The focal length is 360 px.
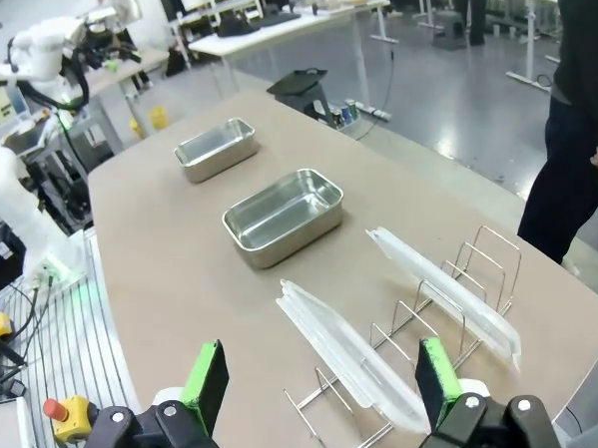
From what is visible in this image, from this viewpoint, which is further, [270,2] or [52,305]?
[270,2]

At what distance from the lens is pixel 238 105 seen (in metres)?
1.066

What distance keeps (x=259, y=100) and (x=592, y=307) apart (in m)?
0.991

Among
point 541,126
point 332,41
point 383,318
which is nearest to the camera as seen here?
point 383,318

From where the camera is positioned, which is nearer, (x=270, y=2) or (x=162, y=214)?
(x=162, y=214)

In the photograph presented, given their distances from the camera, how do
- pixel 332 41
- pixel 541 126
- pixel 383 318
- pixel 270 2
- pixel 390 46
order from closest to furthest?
pixel 383 318, pixel 541 126, pixel 390 46, pixel 332 41, pixel 270 2

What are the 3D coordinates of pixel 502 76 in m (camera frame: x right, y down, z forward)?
(1.898, -1.394, 2.808)

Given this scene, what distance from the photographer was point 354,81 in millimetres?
3131

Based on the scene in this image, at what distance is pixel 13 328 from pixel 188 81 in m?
4.307

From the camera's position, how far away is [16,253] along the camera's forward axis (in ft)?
6.081

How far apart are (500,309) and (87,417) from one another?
28.17 inches

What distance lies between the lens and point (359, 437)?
347mm

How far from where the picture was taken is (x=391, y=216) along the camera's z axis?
0.586 meters

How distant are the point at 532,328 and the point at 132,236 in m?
0.737

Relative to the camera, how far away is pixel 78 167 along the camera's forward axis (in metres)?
2.056

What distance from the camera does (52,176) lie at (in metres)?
2.212

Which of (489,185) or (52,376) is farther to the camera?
(489,185)

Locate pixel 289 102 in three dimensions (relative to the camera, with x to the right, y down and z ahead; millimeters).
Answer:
(-64, -797, 2273)

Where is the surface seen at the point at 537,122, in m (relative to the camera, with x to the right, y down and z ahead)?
(1.775, -0.773, 2.209)

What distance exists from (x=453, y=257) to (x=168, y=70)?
544.2 cm

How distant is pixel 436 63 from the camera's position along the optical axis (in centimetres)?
325.0

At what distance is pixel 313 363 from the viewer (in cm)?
43.0

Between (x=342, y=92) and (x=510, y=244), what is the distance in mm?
2792
